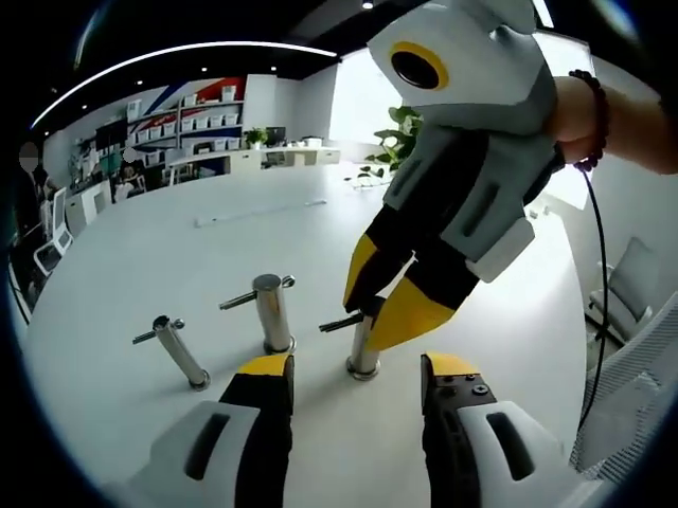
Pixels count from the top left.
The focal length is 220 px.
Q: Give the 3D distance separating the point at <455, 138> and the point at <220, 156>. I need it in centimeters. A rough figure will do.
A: That's roughly 314 cm.
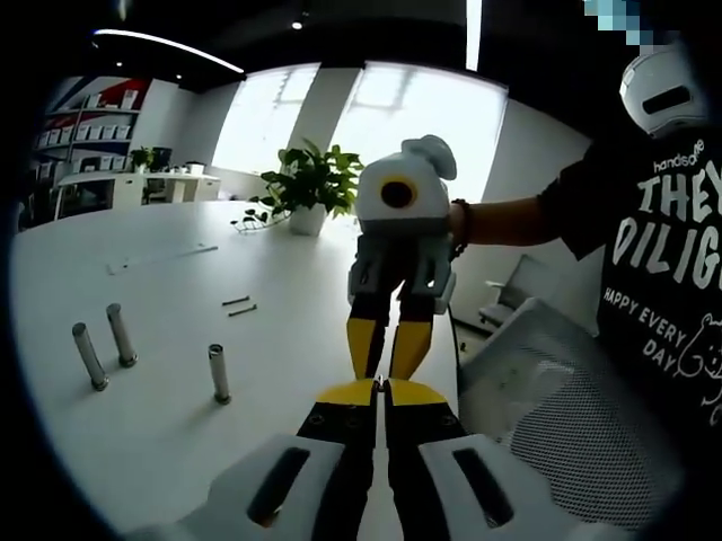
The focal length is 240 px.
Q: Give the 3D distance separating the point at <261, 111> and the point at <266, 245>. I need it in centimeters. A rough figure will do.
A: That's roughly 355 cm.
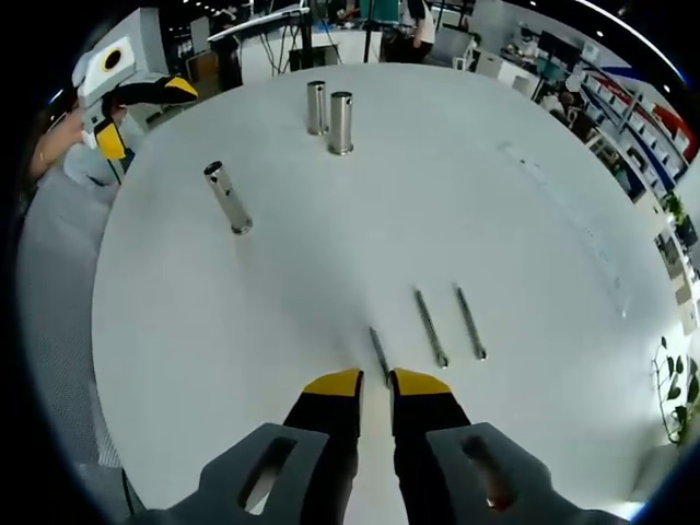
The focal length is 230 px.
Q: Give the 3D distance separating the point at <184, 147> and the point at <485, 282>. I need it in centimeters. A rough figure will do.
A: That's roughly 41 cm.
